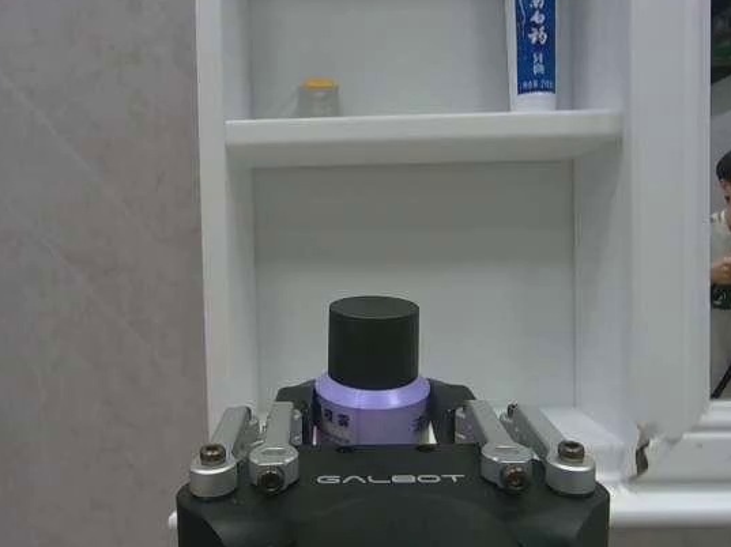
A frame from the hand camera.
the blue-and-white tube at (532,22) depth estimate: 15 in
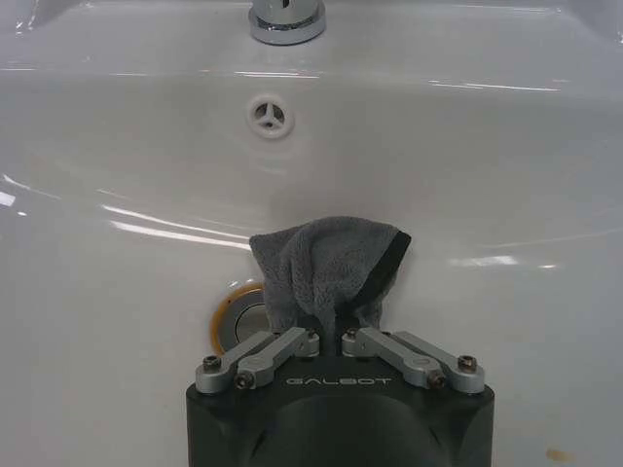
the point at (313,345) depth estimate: 6 in
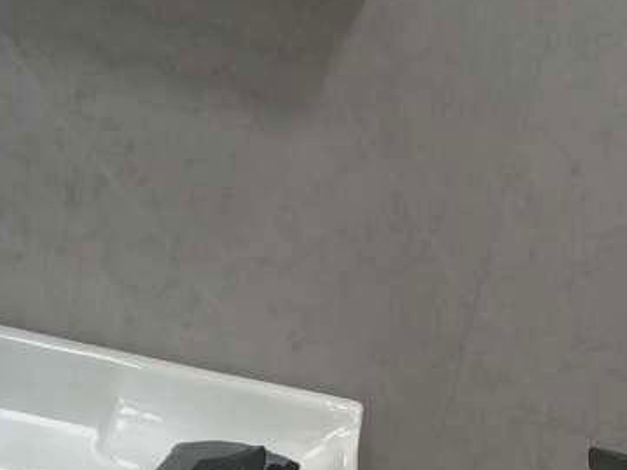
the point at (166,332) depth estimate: 25 in
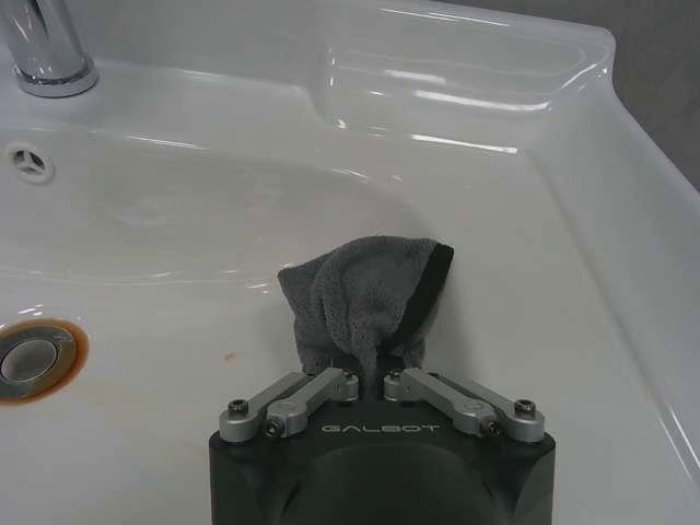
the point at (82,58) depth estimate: 11 in
